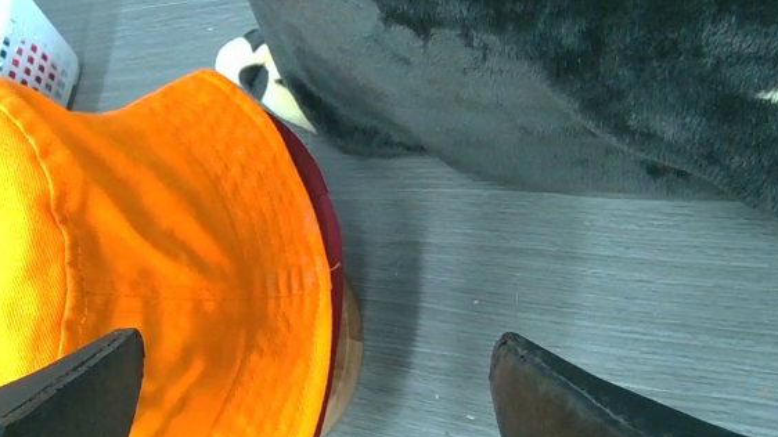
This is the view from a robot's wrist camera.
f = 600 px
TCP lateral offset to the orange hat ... left: 3.3 in
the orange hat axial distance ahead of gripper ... 1.6 in
